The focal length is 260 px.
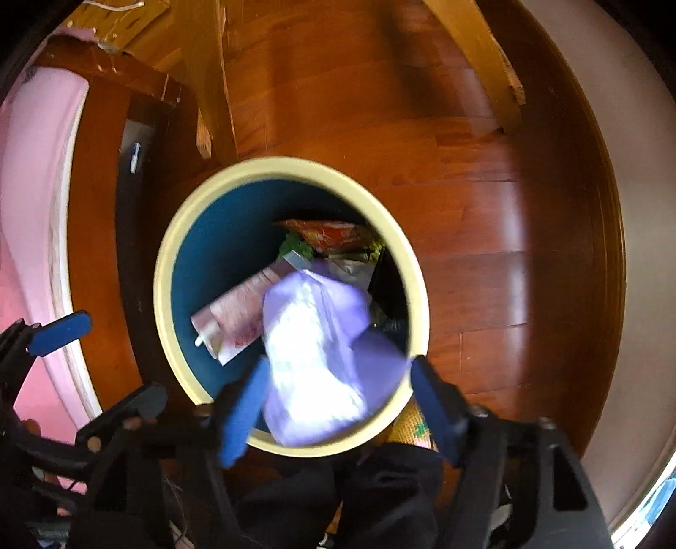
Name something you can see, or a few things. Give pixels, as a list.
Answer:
- strawberry carton (237, 311)
- purple plastic bag (316, 358)

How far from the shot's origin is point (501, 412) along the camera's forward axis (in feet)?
1.267

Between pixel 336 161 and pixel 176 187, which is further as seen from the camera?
pixel 176 187

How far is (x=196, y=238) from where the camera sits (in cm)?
21.1

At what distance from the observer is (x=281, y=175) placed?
0.519 ft

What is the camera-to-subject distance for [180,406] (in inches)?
21.83

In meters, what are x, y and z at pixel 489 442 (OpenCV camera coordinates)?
(0.044, 0.044, 0.056)

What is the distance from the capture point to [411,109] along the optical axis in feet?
1.136

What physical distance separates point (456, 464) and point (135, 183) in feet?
2.702

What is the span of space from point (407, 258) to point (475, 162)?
1.068 feet

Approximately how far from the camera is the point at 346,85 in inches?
14.20

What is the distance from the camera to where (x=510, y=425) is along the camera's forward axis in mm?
65

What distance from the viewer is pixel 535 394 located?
36.5 centimetres

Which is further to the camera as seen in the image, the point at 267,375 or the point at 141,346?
the point at 141,346

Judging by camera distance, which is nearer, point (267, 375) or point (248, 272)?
point (267, 375)

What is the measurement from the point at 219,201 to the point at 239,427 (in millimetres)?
177

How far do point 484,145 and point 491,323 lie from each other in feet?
0.979

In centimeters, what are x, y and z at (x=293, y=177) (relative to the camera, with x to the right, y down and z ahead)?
(-3.1, -7.6, 15.9)
